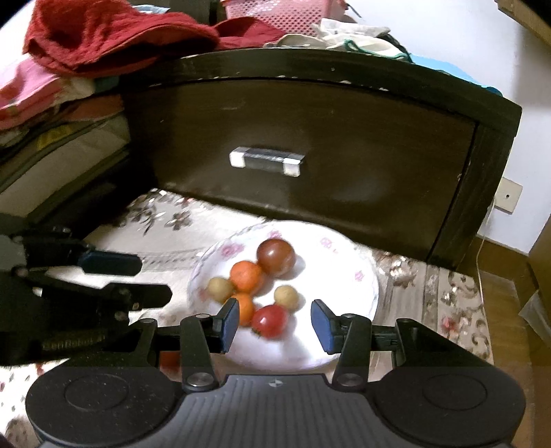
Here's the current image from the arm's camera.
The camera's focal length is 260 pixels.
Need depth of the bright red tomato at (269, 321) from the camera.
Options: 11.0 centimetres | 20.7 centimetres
20.7 centimetres
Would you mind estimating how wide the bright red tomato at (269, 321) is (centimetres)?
2.9 centimetres
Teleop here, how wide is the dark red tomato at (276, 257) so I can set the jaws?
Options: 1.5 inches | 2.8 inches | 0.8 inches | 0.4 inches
1.5 inches
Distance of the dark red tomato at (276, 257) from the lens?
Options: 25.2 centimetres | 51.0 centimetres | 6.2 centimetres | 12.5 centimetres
25.2 centimetres
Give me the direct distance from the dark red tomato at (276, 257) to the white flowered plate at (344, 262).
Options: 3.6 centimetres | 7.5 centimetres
7.5 centimetres
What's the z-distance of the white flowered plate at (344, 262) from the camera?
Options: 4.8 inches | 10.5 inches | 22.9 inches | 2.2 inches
10.5 inches
